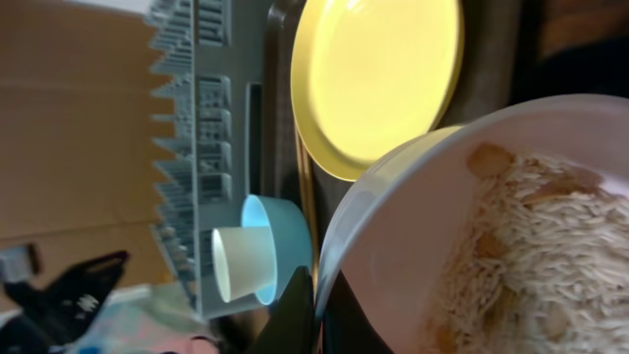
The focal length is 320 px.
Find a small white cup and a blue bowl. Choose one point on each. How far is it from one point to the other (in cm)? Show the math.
Small white cup: pixel (243, 247), depth: about 31.7 cm
Blue bowl: pixel (273, 212), depth: about 32.4 cm
Offset across the image: about 4.5 cm
Depth offset = 32.4 - 31.7 = 0.7 cm
Distance = sqrt(offset across the image^2 + depth offset^2) = sqrt(4.5^2 + 0.7^2) = 4.6 cm
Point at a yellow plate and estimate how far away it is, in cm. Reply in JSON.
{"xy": [378, 49], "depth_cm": 24.4}
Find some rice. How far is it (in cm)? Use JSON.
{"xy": [532, 298], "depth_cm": 13.5}
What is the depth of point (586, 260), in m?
0.124
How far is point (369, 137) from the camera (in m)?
0.263
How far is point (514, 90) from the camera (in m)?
0.168
